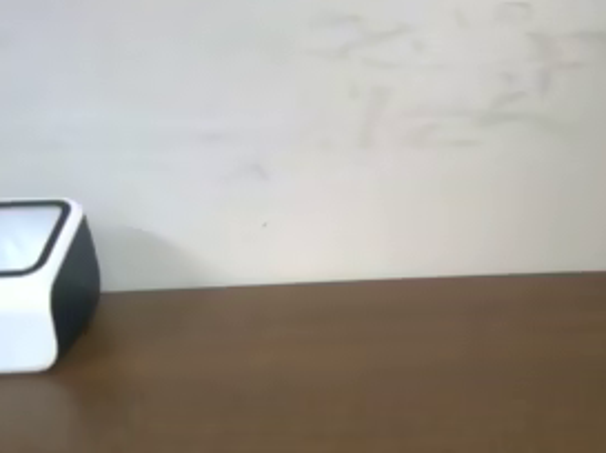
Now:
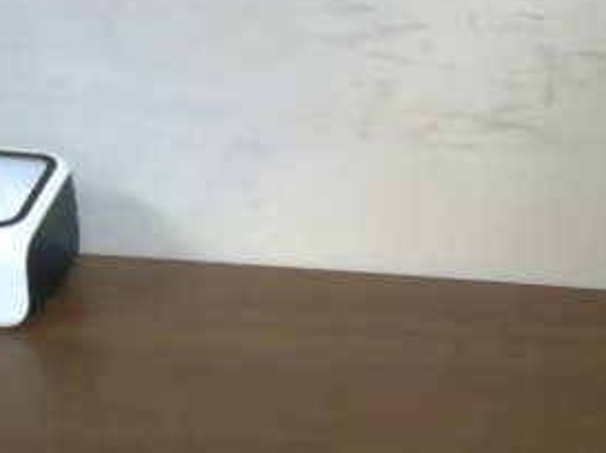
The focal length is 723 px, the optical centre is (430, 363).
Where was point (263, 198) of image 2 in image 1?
[272, 218]
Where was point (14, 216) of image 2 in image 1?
[35, 263]
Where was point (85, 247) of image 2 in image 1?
[106, 285]
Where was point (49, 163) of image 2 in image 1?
[64, 208]
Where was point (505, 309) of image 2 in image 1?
[523, 301]
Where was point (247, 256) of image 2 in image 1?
[264, 276]
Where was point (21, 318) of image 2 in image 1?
[51, 361]
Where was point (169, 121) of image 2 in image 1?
[173, 153]
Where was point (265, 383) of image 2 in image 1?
[291, 399]
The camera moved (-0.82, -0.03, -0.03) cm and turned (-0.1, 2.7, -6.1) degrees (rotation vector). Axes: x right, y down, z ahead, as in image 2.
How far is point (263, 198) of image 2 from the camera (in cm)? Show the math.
Match in image 1: (272, 218)
Lens distortion: small
Without the rotation = (272, 218) rotated by (0.1, -2.7, 6.1) degrees = (253, 197)
Shift in x = 253 - 263 = -10 px
Pixels from centre = 253 - 430 = -177 px
Depth = (focal length * move right - pixels from centre * move ahead) / shift = (723 * (-0.82) - (-177) * (-0.03)) / (-10) = (-592.86 - 5.31) / (-10) = -598.17 / (-10) = 59.8 cm
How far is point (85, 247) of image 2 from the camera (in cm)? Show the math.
Match in image 1: (106, 285)
Lens distortion: small
Without the rotation = (106, 285) rotated by (0.1, -2.7, 6.1) degrees = (75, 245)
Shift in x = 75 - 85 = -10 px
Pixels from centre = 75 - 430 = -355 px
Depth = (focal length * move right - pixels from centre * move ahead) / shift = (723 * (-0.82) - (-355) * (-0.03)) / (-10) = (-592.86 - 10.65) / (-10) = -603.51 / (-10) = 60.4 cm
